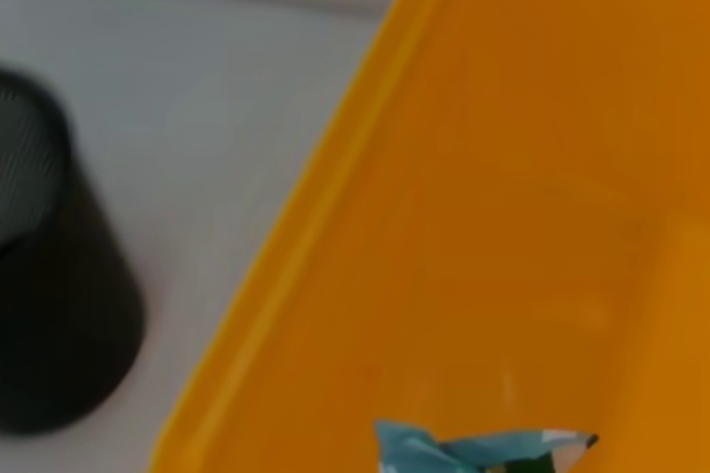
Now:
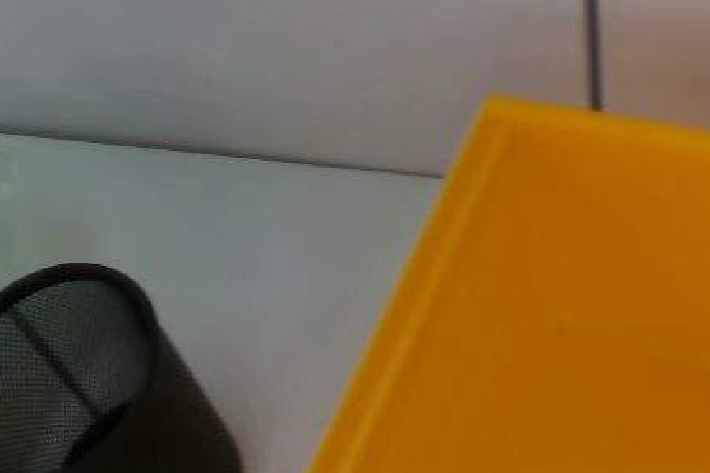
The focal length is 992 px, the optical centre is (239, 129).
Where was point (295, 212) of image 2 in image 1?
[213, 42]
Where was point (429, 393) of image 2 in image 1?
[371, 216]
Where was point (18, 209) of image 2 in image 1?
out of view
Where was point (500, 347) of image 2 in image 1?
[433, 181]
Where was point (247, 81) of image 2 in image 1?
out of view
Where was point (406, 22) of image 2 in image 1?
out of view
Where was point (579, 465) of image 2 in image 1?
[502, 302]
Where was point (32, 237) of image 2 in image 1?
out of view
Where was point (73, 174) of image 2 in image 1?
out of view
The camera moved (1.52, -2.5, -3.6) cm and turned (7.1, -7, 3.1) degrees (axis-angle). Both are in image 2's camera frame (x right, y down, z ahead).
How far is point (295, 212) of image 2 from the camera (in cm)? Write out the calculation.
In image 1: (213, 42)
Lens distortion: small
Corrected for the turn = (213, 42) rotated by (-7.1, 7, -3.1) degrees = (333, 163)
Parallax in y = 163 - 212 = -49 px
Pixels from centre = 163 - 129 = 34 px
Depth = (focal length * move down - pixels from centre * move ahead) / parallax = (992 * (-2.5) - 34 * (-3.6)) / (-49) = (-2480 - (-122.4)) / (-49) = -2357.6 / (-49) = 48.1 cm
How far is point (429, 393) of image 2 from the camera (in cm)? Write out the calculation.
In image 1: (371, 216)
Lens distortion: small
Corrected for the turn = (371, 216) rotated by (-7.1, 7, -3.1) degrees = (509, 335)
Parallax in x = 509 - 429 = 80 px
Pixels from centre = 509 - 239 = 270 px
Depth = (focal length * move right - pixels from centre * move ahead) / parallax = (992 * 1.52 - 270 * (-3.6)) / 80 = (1507.84 - (-972)) / 80 = 2479.84 / 80 = 31.0 cm
